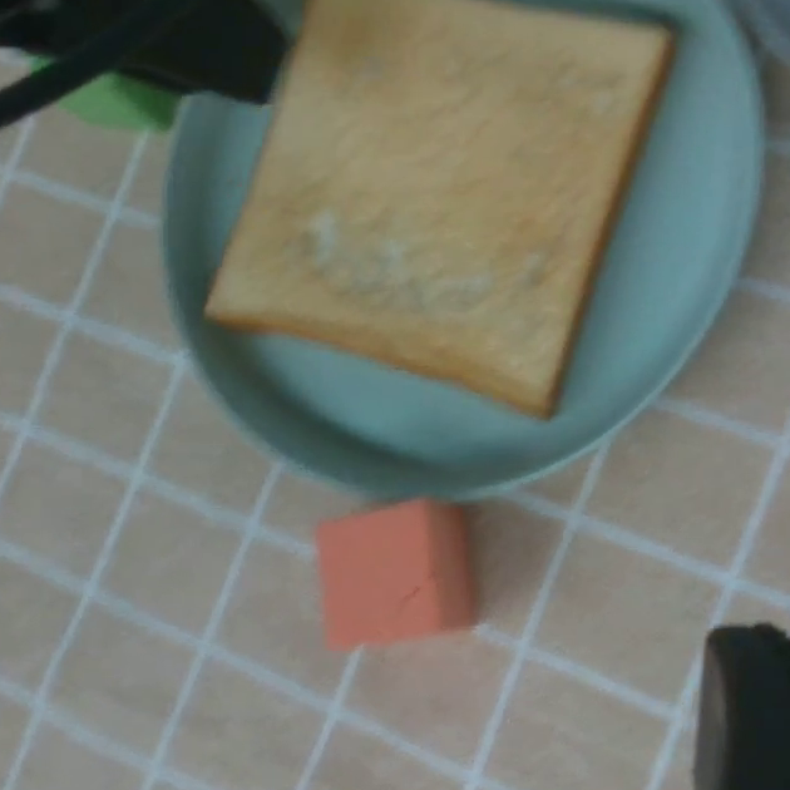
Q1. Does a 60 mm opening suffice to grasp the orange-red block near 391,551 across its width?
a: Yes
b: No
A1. a

